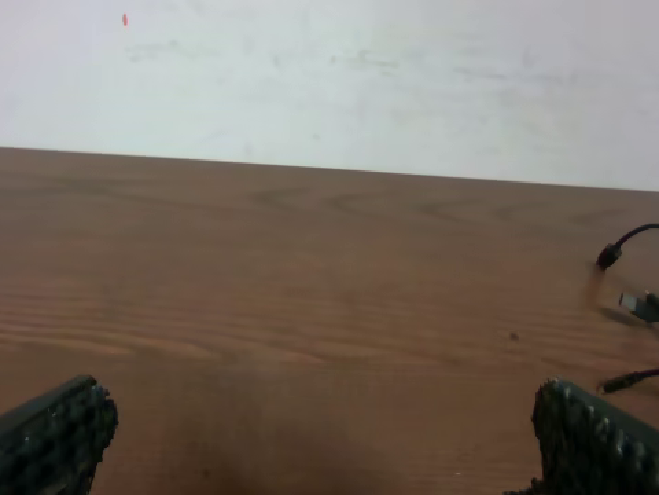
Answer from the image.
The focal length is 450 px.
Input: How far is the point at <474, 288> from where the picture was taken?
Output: roughly 40.2 centimetres
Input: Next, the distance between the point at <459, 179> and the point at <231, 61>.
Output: roughly 33.2 centimetres
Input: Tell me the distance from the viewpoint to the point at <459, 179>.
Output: roughly 60.9 centimetres
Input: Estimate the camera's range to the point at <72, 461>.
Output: roughly 8.0 centimetres
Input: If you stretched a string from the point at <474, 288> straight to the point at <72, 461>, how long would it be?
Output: roughly 36.8 centimetres
